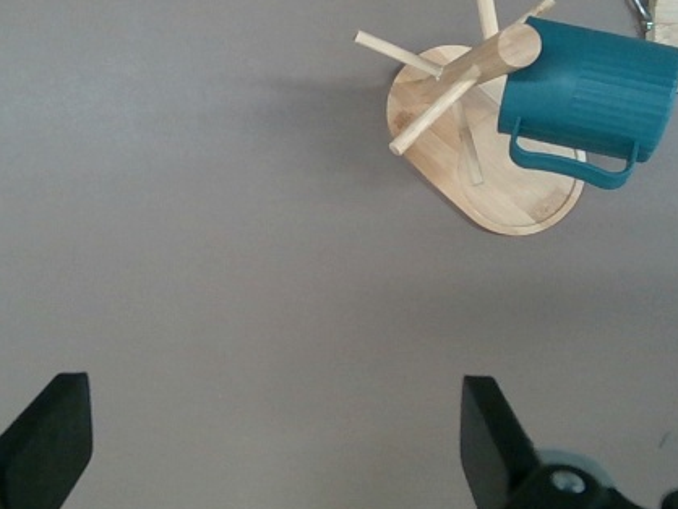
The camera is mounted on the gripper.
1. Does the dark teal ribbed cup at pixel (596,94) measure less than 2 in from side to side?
No
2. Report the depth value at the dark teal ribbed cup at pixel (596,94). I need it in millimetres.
Roughly 379 mm.
